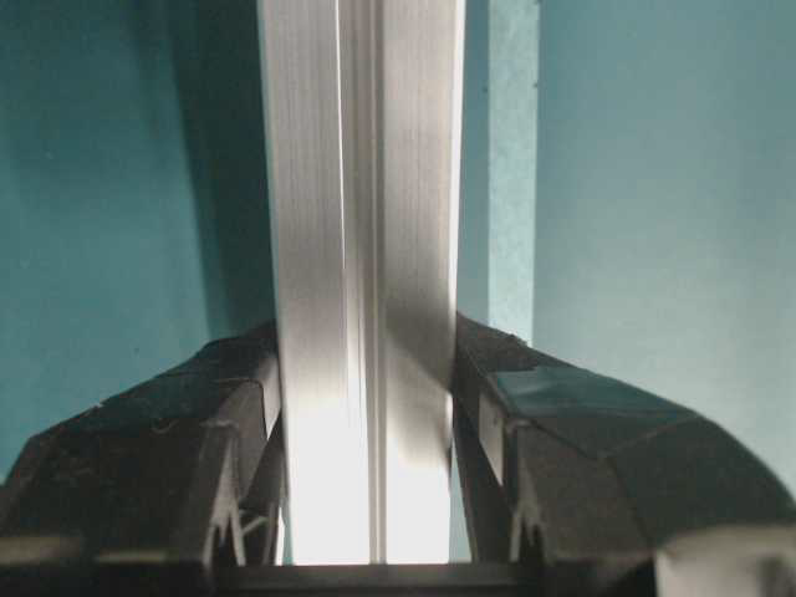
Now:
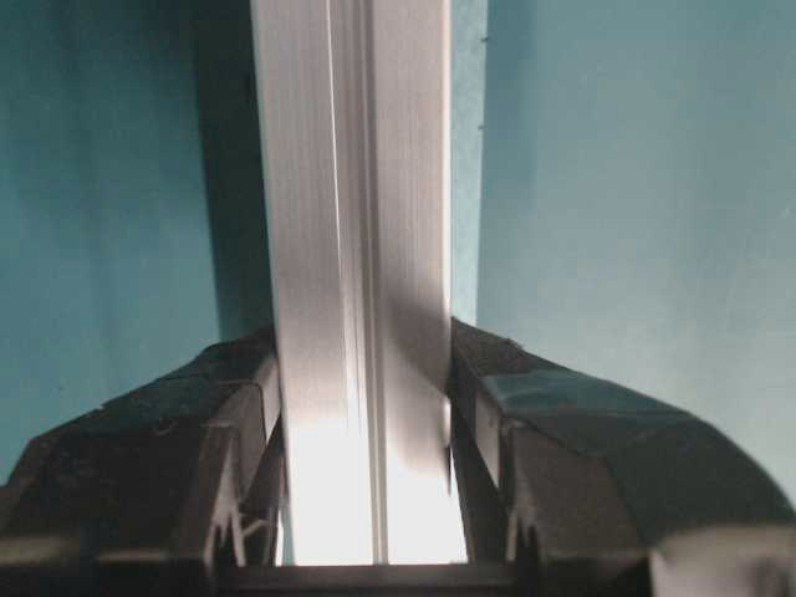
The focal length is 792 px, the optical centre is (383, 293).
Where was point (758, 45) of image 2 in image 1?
out of view
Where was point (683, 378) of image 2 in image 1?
[736, 323]
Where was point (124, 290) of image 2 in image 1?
[198, 249]
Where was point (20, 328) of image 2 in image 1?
[99, 289]
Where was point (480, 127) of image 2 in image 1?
[537, 82]
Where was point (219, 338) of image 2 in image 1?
hidden
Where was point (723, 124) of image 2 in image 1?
[773, 73]
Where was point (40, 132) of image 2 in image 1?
[117, 99]
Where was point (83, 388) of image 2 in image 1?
[159, 345]
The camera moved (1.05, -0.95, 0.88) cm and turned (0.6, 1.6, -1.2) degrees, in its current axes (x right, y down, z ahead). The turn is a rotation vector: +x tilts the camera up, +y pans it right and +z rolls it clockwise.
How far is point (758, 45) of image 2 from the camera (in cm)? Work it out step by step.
In image 1: out of view, so can't triangulate
Estimated depth ≈ 17.6 cm
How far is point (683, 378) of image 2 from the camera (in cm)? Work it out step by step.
In image 1: (736, 323)
Lens distortion: small
With the camera's turn undone = (736, 323) rotated by (-0.6, -1.6, 1.2) degrees = (709, 338)
Shift in y = 338 - 378 = -40 px
Pixels from centre = 338 - 293 = 45 px
Depth = (focal length × move down - pixels from centre × move ahead) / shift = (792 × (-0.95) - 45 × 0.88) / (-40) = (-752.4 - 39.6) / (-40) = -792 / (-40) = 19.8 cm
